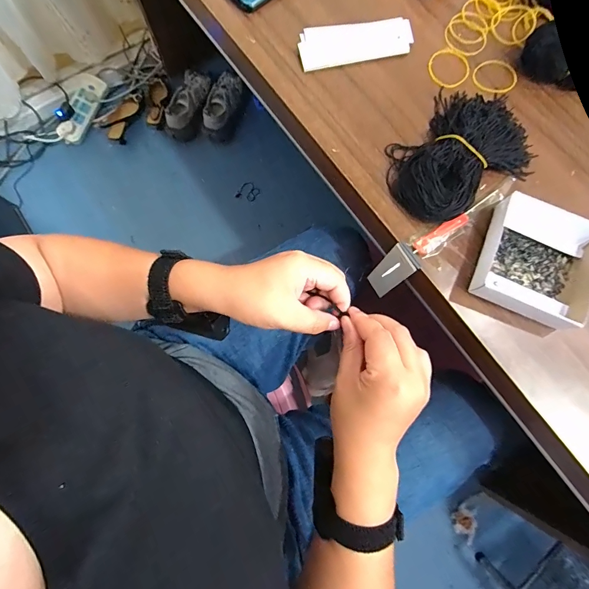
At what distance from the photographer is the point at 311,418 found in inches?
19.31

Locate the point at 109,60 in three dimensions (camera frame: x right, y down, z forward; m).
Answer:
(-0.659, -0.833, 1.226)

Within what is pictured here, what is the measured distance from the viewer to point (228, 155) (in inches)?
46.99

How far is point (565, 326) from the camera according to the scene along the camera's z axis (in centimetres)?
32.8

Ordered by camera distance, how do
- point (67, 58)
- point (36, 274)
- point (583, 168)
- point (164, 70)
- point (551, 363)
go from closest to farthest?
1. point (36, 274)
2. point (551, 363)
3. point (583, 168)
4. point (67, 58)
5. point (164, 70)

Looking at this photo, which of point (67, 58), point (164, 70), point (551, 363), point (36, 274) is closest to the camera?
point (36, 274)

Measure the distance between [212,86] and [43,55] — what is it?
0.520 m

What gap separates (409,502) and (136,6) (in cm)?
148.9

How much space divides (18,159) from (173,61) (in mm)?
621

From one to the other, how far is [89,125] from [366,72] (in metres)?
1.136

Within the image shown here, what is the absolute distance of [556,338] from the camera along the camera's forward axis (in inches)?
13.16

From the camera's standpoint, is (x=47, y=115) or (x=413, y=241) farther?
(x=47, y=115)

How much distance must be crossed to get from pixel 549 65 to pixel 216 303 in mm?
446

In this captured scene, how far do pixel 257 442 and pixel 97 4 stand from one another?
1.408m

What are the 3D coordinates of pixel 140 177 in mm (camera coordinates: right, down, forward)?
(-544, -413, 1218)

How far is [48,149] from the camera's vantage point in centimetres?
115.0

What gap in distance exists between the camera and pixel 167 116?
1.151 m

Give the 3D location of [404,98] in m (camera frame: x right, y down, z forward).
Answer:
(0.124, -0.221, 0.388)

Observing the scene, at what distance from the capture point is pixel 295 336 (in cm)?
49.9

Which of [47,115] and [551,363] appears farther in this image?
[47,115]

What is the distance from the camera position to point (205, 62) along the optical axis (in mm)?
1223

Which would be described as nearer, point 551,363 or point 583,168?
point 551,363

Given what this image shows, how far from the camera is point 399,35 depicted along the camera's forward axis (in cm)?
39.4
